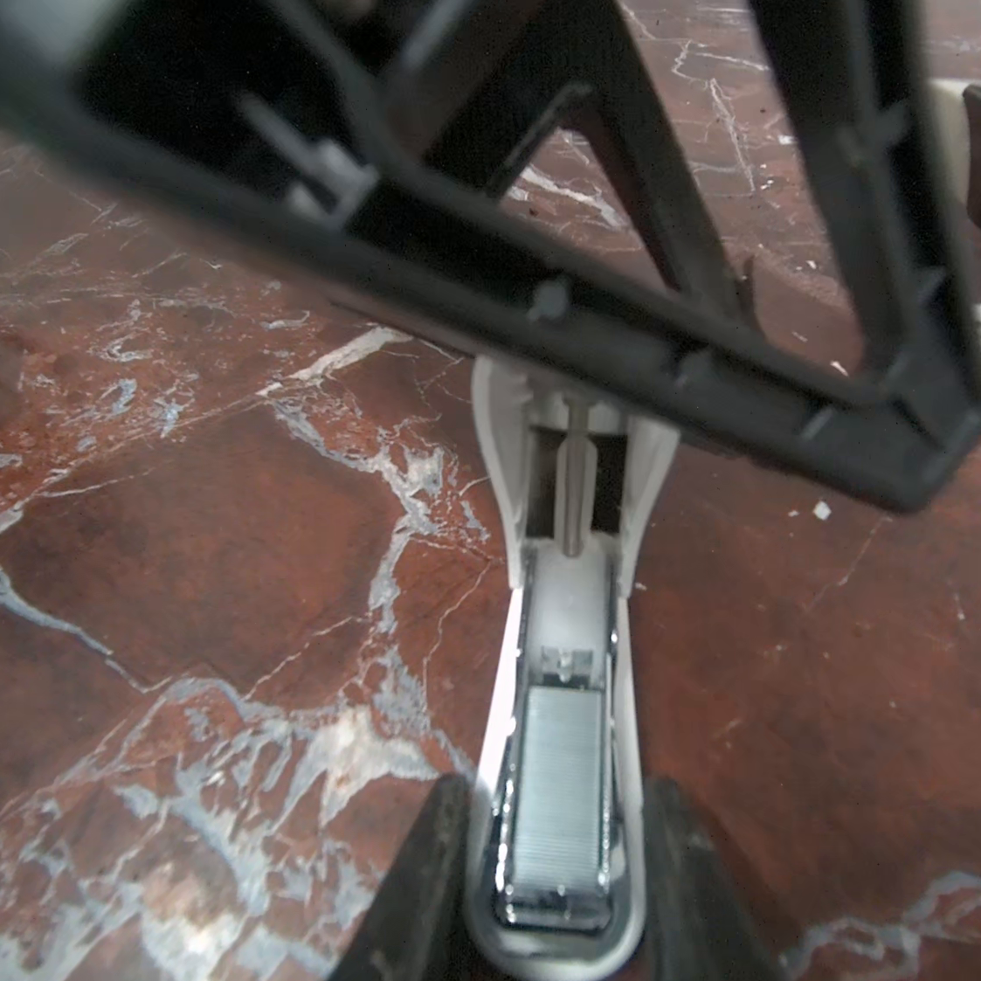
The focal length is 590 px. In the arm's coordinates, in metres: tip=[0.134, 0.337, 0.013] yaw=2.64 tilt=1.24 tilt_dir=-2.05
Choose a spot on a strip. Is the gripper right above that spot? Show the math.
Strip: pixel (560, 756)
Spot straight below the gripper: (539, 804)
Offset right in the image ≈ 0.004 m
Offset up in the image ≈ 0.003 m
Image right, in the arm's axes = (cos(yaw), sin(yaw)) = (cos(2.64), sin(2.64)) = (-0.877, 0.481)
Image up, in the arm's axes = (-sin(yaw), cos(yaw)) = (-0.481, -0.877)
Move = offset right * image right + offset up * image up = 0.004 * (-0.877, 0.481) + 0.003 * (-0.481, -0.877) = (-0.005, -0.001) m
Goal = tip + move = (0.134, 0.337) + (-0.005, -0.001) = (0.129, 0.336) m
Distance to move = sqrt((-0.005)^2 + (-0.001)^2) = 0.005 m
Lined up (within 0.02 m)? 0.005 < 0.02, so yes
